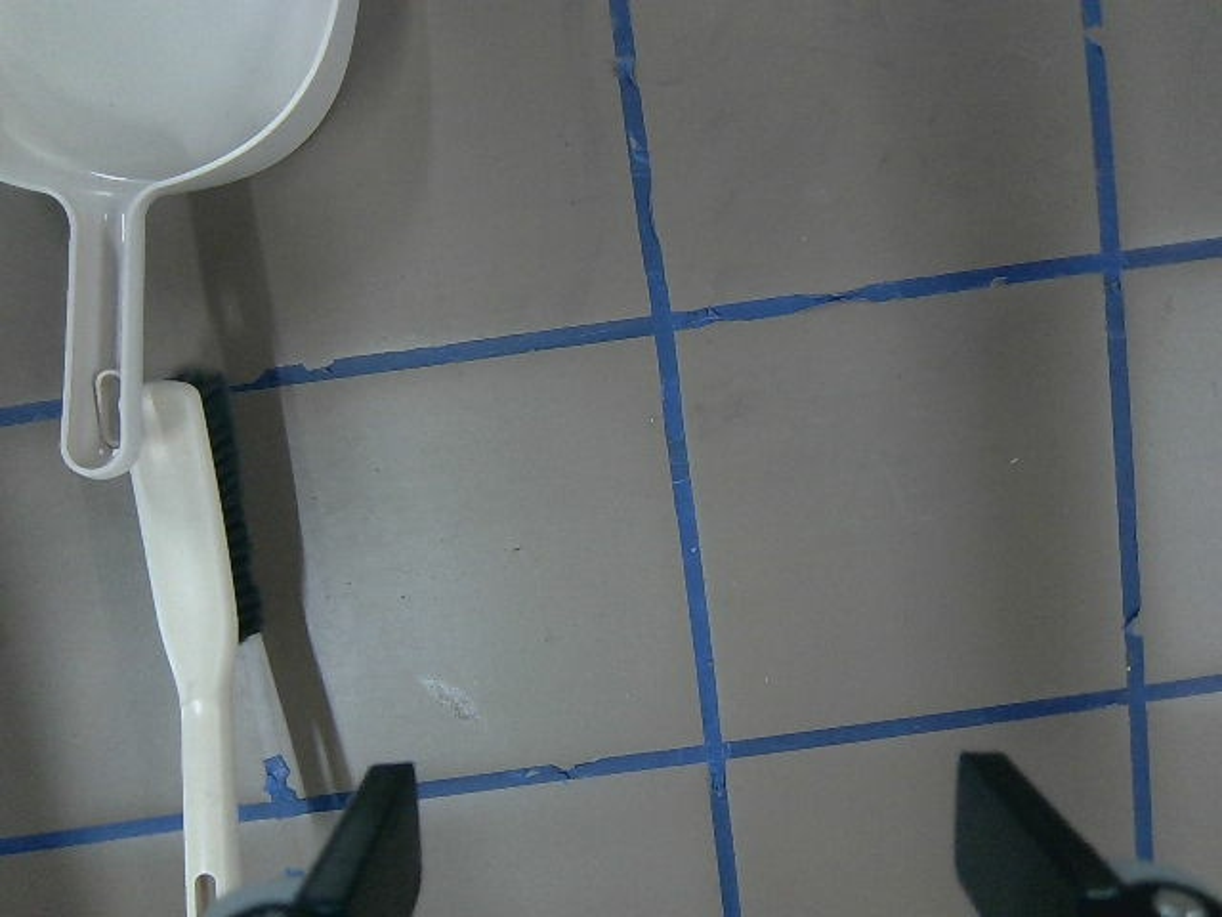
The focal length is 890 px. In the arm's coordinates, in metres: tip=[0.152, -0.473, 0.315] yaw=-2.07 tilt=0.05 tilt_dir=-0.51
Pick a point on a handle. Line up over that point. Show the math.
Handle: at (104, 342)
Where the gripper would land: (639, 530)
Offset right in the image ≈ -0.240 m
Offset up in the image ≈ 0.100 m
Image right, in the arm's axes = (cos(yaw), sin(yaw)) = (cos(-2.07), sin(-2.07)) = (-0.479, -0.878)
Image up, in the arm's axes = (-sin(yaw), cos(yaw)) = (0.878, -0.479)
Move = offset right × image right + offset up × image up = -0.240 × (-0.479, -0.878) + 0.100 × (0.878, -0.479) = (0.203, 0.163) m
Goal = tip + move = (0.152, -0.473) + (0.203, 0.163) = (0.355, -0.310) m
Distance to move = √(0.203² + 0.163²) = 0.260 m
Lined up before moving (within 0.02 m)? 0.260 ≥ 0.02, so no
